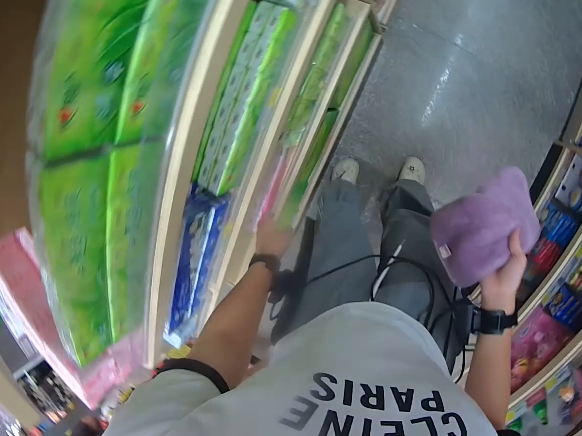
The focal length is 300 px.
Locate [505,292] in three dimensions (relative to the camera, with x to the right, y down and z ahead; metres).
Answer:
(0.307, 0.111, 0.340)

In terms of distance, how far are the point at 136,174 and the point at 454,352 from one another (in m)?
0.547

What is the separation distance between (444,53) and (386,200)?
65.4cm

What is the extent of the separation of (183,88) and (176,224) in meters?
0.174

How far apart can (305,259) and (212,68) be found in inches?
18.76

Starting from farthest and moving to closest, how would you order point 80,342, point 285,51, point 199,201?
point 199,201
point 285,51
point 80,342

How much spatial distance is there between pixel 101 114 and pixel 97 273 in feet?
0.605

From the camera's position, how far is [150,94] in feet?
0.745

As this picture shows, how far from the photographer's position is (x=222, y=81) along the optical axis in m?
0.424

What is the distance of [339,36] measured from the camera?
1.913 feet

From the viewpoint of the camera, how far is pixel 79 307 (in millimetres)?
276

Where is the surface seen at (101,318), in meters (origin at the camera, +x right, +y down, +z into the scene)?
(-0.254, 0.138, 0.327)

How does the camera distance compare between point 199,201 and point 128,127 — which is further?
point 199,201

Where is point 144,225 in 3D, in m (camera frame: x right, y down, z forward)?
(-0.171, 0.010, 0.322)

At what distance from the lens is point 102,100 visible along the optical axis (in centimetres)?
18.4

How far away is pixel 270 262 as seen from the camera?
55.0 cm

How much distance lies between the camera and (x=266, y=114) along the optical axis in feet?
1.544

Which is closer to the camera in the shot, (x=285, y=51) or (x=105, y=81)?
(x=105, y=81)

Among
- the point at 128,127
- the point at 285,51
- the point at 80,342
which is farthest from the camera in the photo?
the point at 285,51

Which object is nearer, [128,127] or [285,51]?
[128,127]

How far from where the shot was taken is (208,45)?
23.8 centimetres

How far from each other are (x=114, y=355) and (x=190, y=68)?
44.1 cm

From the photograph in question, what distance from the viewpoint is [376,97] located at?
3.614 ft
